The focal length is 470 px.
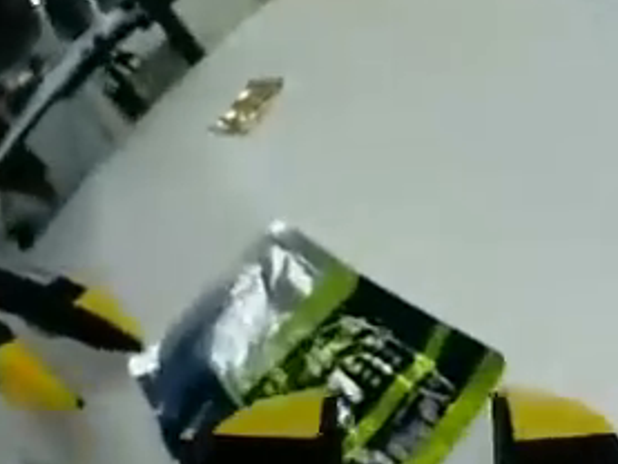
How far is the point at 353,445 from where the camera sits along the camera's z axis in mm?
154

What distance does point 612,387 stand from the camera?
11.2cm

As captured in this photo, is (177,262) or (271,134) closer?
(177,262)

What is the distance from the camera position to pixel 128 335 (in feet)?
0.814

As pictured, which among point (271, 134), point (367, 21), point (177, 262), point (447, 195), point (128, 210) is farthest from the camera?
point (128, 210)

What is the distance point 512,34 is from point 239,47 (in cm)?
39.5

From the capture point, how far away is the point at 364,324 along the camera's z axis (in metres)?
0.184

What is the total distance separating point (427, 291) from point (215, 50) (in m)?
0.567

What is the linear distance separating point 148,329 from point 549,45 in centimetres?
29.1

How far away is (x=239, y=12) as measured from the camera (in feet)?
6.287

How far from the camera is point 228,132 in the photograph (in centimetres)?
39.5

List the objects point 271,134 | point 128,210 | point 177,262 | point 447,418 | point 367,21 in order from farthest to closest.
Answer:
point 128,210, point 367,21, point 271,134, point 177,262, point 447,418

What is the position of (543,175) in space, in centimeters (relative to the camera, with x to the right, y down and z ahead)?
(9.5, -2.3, 17.6)

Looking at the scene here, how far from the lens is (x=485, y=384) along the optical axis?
139 millimetres

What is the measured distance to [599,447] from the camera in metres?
0.070

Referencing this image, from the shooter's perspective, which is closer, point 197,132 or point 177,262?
point 177,262

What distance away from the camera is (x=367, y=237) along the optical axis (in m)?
0.216

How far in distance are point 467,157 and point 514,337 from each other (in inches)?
3.81

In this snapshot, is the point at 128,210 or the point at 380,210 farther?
the point at 128,210

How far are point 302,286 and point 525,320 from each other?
0.349ft

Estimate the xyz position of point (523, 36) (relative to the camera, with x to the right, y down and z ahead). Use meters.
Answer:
(0.124, -0.116, 0.242)

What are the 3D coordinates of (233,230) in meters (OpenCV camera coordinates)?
(-0.047, 0.000, 0.290)
